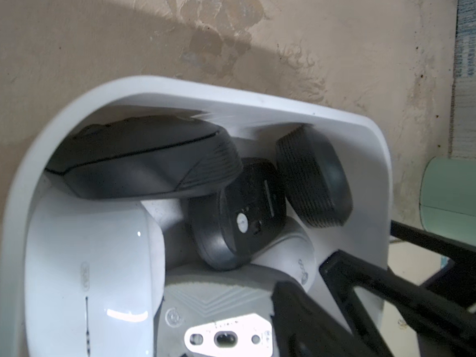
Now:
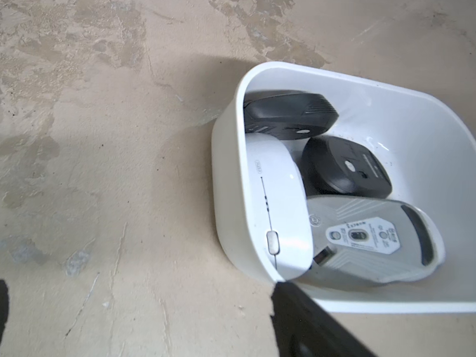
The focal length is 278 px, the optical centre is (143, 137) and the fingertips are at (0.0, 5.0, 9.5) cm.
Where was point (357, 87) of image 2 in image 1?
[286, 114]
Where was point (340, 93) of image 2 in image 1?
[260, 114]
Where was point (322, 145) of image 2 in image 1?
[212, 200]
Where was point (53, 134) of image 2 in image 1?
out of view
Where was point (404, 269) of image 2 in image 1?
out of view
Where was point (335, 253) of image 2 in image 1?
out of view
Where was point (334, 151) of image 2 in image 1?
[226, 207]
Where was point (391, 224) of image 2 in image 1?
[268, 324]
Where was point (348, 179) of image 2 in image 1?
[233, 253]
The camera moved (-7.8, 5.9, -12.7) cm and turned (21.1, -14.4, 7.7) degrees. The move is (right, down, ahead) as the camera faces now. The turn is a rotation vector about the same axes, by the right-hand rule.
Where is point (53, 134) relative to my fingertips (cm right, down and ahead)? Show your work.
In image 1: out of view, so can't triangulate
Depth ~ 22.0 cm
Right of the camera = (x - centre x) * depth / focal length = (53 - 143) * 22.0 / 278 = -7.1 cm
Down from the camera = (y - centre y) * depth / focal length = (134 - 137) * 22.0 / 278 = -0.2 cm
From the fingertips = (right, down, depth) - fingertips = (-7.1, -0.2, 22.0) - (0.0, 5.0, 9.5) = (-7.1, -5.2, 12.5) cm
Would the fingertips close on that exact spot? no
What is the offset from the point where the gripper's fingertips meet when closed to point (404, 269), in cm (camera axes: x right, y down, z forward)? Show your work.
In image 1: out of view, so can't triangulate
Depth ~ 19.6 cm
Right of the camera ~ 18.6 cm
Down from the camera ~ 8.7 cm
From the fingertips = (right, down, depth) - fingertips = (18.6, 8.7, 19.6) - (0.0, 5.0, 9.5) = (18.6, 3.7, 10.1) cm
Would the fingertips close on that exact spot? no
